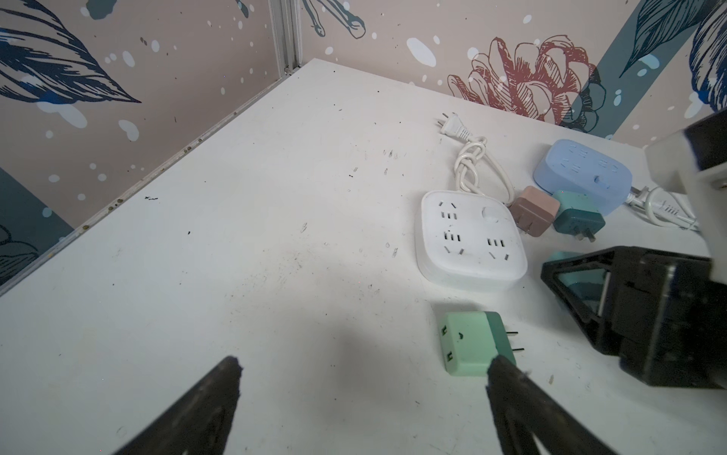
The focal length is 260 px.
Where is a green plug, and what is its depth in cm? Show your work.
Pixel: (467, 343)
Edge pixels: (441, 345), (510, 342)
Size in pixels = √((510 − 441)² + (345 − 342)²) = 69 px
Actual size ≈ 5.0 cm
Depth = focal length × actual size ÷ size in pixels = 260 × 5.0 ÷ 69 = 18.8 cm
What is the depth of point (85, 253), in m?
0.233
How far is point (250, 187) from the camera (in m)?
0.300
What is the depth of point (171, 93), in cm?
35.8
